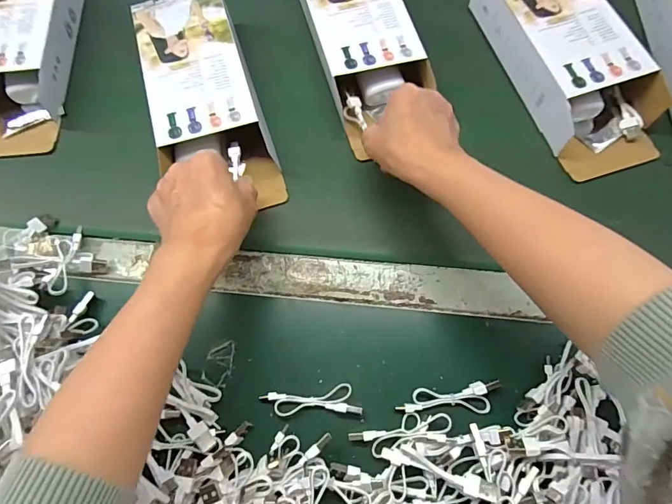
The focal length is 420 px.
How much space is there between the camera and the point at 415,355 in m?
0.361

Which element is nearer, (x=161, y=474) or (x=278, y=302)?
(x=161, y=474)

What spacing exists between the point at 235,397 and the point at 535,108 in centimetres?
40.3

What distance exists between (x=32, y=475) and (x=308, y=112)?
388 mm

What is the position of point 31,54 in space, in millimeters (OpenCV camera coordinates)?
(-312, -202, 434)

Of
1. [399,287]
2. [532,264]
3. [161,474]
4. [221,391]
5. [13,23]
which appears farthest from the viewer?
[13,23]

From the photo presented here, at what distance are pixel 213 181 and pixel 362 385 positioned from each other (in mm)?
201

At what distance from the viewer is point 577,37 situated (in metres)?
0.419

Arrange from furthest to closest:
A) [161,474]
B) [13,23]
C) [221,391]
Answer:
1. [13,23]
2. [221,391]
3. [161,474]

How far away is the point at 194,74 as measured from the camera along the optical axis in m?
0.420

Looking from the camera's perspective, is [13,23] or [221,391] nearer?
[221,391]

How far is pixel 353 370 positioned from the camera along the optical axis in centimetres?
35.6

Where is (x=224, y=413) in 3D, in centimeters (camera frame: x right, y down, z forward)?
(-9.0, 13.1, 34.4)

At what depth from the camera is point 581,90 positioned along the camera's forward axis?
398 mm

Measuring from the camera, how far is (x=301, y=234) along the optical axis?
414 millimetres

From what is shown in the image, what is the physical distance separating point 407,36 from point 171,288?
13.33 inches

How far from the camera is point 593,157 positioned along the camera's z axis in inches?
16.82

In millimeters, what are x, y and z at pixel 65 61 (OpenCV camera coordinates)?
(-303, -213, 474)

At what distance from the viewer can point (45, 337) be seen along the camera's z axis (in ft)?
1.111

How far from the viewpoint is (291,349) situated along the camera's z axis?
1.201ft

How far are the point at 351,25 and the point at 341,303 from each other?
28.5 cm

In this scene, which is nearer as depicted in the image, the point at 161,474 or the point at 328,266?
the point at 161,474

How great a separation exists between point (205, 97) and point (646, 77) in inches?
16.78
